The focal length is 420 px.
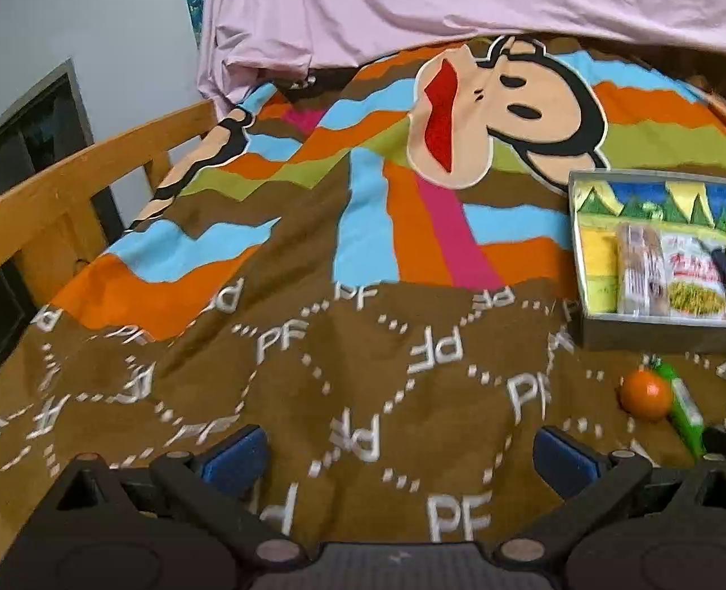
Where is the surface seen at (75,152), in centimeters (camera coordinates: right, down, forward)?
(-97.7, -49.4, 110.5)

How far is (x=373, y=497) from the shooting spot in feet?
0.559

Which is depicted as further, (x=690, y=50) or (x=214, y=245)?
(x=690, y=50)

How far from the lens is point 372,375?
0.230 metres

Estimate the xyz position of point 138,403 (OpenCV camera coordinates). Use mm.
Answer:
(-128, 58, 205)

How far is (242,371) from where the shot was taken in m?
0.217

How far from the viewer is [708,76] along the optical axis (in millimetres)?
517

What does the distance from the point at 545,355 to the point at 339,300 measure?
0.134 metres

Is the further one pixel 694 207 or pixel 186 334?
pixel 694 207

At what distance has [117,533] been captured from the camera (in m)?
0.055

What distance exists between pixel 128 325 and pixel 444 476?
9.85 inches

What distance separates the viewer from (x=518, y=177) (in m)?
0.438

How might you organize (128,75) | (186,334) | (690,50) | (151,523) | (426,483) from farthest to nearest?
1. (128,75)
2. (690,50)
3. (186,334)
4. (426,483)
5. (151,523)

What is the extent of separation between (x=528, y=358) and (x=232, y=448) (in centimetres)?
17.6

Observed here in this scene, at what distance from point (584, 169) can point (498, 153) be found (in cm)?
11.0

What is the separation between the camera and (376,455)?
0.640ft

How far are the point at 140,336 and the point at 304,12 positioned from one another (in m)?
0.725

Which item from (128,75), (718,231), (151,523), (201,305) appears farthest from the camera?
(128,75)

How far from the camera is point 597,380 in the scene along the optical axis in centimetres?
22.4

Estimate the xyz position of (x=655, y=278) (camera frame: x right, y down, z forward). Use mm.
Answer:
(220, -17, 260)

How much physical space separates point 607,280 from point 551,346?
12.0cm

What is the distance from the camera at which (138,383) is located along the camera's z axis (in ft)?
0.708

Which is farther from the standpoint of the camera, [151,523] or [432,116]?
[432,116]
